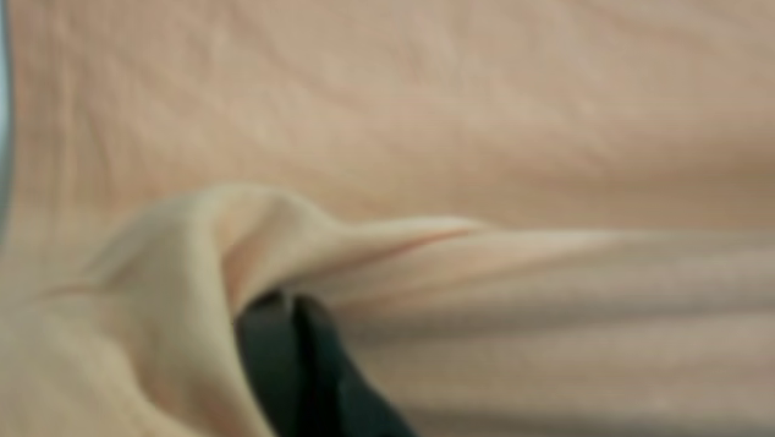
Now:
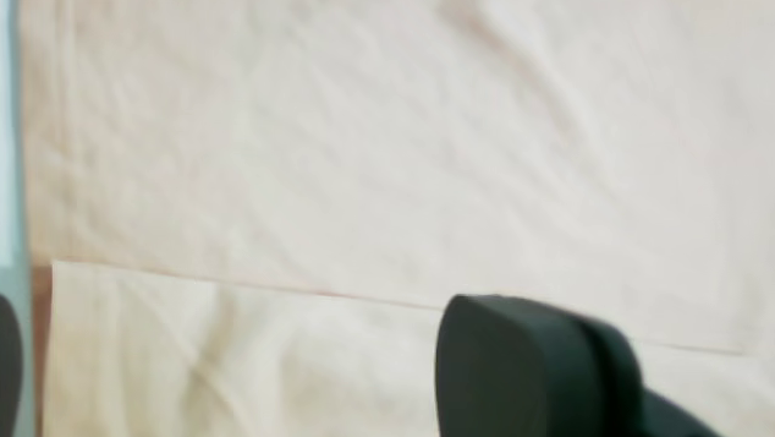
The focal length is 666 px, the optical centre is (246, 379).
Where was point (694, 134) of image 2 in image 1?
out of view
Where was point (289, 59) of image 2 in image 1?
out of view
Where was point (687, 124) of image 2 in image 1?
out of view
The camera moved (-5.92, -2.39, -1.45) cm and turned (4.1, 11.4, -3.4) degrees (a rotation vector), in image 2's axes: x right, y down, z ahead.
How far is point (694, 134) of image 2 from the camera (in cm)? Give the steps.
In image 1: out of view, so can't triangulate
Depth by eye ~ 31.9 cm
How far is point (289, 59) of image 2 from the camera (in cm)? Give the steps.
In image 1: out of view, so can't triangulate
Depth by eye ~ 26.6 cm
